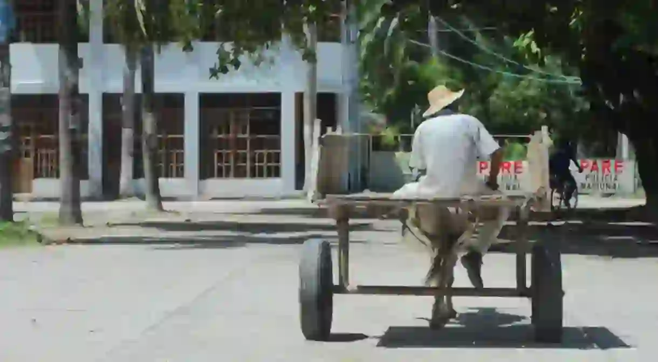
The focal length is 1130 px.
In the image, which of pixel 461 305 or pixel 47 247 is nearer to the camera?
pixel 461 305

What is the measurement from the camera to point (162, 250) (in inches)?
658

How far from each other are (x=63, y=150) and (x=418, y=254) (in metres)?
7.23

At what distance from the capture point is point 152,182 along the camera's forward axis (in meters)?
26.4

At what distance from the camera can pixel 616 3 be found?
15758 millimetres

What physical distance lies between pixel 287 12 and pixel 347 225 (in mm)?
10407

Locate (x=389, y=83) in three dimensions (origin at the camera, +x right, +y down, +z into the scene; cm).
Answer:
(237, -379, 4428)

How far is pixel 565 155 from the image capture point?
83.6ft

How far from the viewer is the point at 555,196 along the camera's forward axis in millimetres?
26188

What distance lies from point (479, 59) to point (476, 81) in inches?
69.0

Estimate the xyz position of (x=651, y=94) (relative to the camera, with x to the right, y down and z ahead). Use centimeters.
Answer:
(594, -160, 2086)

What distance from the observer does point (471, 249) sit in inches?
348

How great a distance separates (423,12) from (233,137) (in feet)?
61.7

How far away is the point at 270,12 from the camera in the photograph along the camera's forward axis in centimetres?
1806

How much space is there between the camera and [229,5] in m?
18.1

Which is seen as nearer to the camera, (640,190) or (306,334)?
(306,334)

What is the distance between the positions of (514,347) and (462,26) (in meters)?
36.8

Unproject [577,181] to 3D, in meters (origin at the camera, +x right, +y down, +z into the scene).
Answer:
(8.37, 0.02, 38.16)

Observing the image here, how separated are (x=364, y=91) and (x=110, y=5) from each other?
84.8 ft

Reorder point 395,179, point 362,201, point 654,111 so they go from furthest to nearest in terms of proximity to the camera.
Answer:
point 395,179, point 654,111, point 362,201

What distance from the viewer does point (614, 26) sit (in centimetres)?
1825

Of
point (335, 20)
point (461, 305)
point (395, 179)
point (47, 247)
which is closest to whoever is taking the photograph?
point (461, 305)

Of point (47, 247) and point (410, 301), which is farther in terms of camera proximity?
point (47, 247)
